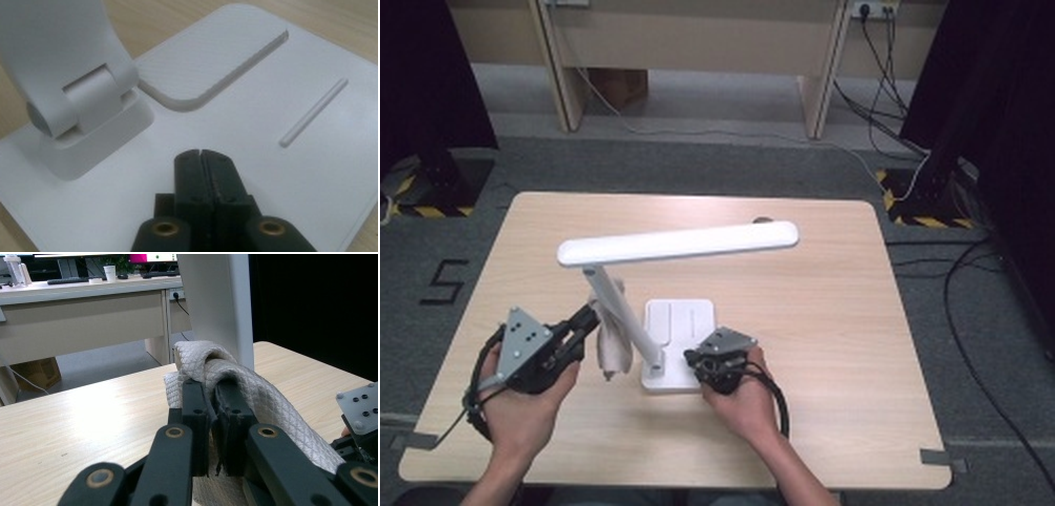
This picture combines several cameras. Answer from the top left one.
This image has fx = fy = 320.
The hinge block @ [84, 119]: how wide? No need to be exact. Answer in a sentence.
I'd estimate 16 mm.
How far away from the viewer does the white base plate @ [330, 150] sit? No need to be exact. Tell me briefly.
Roughly 127 mm.
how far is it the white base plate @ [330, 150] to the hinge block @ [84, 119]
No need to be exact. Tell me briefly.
Somewhere around 95 mm.
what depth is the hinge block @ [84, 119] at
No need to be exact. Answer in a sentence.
That's 107 mm.
